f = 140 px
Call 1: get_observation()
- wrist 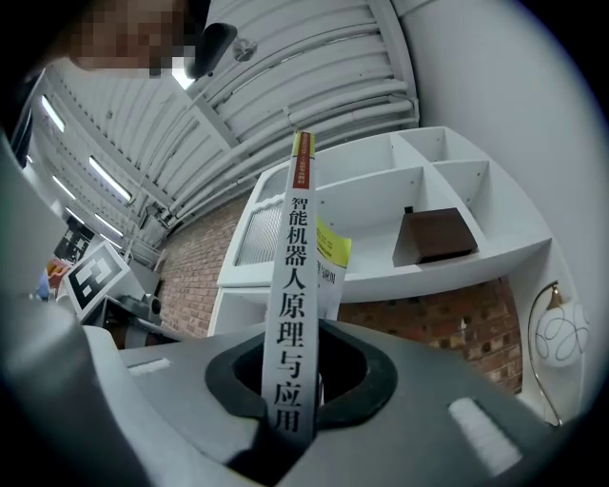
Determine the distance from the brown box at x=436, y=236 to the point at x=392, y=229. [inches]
13.7 inches

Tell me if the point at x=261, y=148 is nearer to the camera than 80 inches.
Yes

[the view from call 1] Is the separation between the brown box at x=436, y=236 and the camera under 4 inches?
No

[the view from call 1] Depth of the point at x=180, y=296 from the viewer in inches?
43.8 inches

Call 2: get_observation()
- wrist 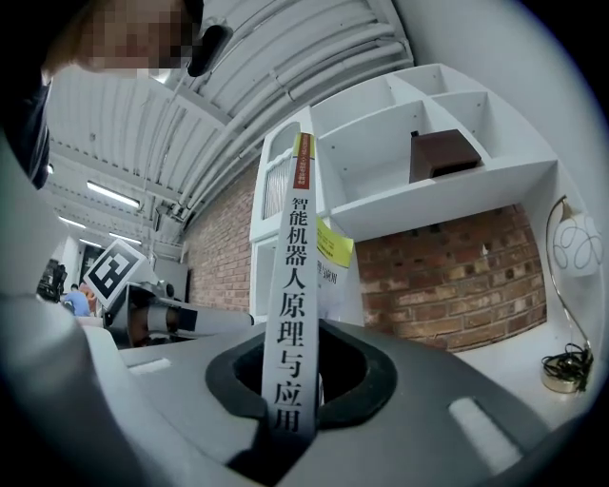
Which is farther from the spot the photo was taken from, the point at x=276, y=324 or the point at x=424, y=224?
The point at x=424, y=224

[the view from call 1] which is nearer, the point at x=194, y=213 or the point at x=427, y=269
The point at x=427, y=269

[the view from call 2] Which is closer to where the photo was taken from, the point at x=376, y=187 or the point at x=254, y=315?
The point at x=254, y=315

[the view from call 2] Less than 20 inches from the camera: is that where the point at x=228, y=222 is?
No

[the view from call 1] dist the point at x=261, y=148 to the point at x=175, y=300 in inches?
73.7 inches

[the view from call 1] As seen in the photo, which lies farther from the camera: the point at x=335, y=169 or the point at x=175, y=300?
The point at x=175, y=300

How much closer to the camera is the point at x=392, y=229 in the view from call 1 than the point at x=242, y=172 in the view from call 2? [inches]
41.1 inches

